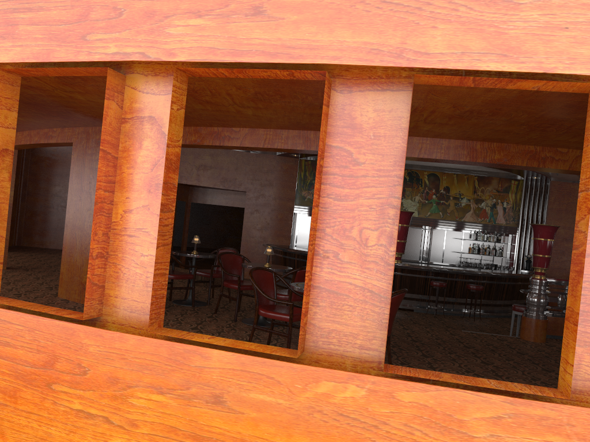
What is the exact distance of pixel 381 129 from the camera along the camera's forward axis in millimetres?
2632

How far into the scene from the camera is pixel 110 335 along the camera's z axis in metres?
2.76

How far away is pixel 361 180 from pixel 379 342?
841 millimetres

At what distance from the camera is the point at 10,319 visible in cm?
300

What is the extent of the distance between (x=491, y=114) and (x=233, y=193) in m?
11.6

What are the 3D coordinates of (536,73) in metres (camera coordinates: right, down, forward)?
(1.18, -0.76, 2.50)

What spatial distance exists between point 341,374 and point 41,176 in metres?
12.8

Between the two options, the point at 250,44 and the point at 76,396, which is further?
the point at 76,396

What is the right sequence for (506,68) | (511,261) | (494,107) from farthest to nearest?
(511,261) > (494,107) > (506,68)

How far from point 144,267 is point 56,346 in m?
0.65

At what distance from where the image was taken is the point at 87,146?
6.55 m

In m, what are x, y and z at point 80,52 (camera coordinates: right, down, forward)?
(-1.21, -0.99, 2.88)

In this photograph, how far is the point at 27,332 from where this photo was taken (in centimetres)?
295

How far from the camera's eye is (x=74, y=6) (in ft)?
9.52

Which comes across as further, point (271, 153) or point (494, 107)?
point (271, 153)

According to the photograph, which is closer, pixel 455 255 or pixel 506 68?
pixel 506 68

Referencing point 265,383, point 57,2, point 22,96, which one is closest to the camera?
point 265,383

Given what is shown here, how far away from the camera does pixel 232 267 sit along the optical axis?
6.85m

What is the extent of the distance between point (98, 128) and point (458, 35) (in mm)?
5238

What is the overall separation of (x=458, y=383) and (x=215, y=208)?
2506 cm

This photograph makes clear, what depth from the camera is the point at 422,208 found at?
566 inches

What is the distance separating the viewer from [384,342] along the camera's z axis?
261 cm

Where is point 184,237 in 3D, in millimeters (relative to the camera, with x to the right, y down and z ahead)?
(-3251, 273, 14977)
